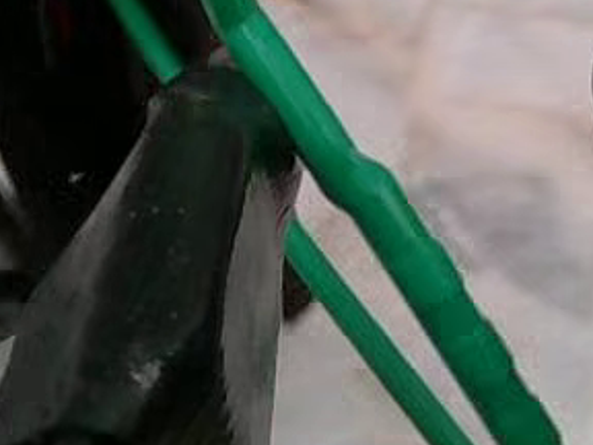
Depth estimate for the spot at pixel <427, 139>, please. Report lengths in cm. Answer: It's roughly 85.8 centimeters from the lens.
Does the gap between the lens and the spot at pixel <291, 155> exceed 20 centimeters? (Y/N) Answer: N
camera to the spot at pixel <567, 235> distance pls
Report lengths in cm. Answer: 82.4 centimeters.
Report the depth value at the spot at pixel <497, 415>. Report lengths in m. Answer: About 0.088 meters.
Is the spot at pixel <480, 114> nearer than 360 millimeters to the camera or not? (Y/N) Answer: N
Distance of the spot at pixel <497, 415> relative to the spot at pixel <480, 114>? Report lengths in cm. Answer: Just about 80.5 centimeters.
